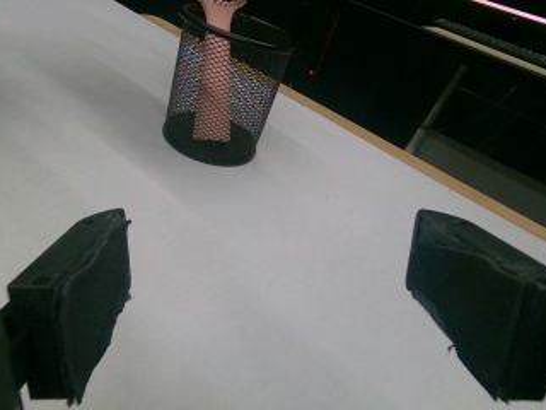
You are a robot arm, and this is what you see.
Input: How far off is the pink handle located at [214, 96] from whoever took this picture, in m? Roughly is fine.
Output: I'd say 0.27 m.
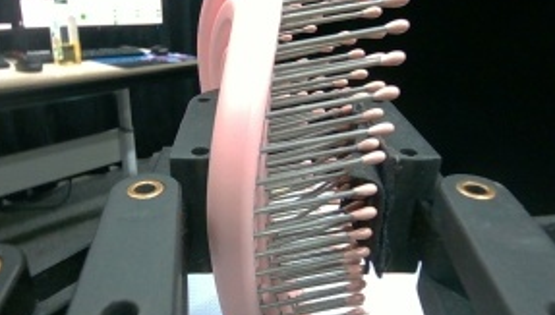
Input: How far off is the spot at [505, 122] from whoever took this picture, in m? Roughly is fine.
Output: I'd say 1.04 m.
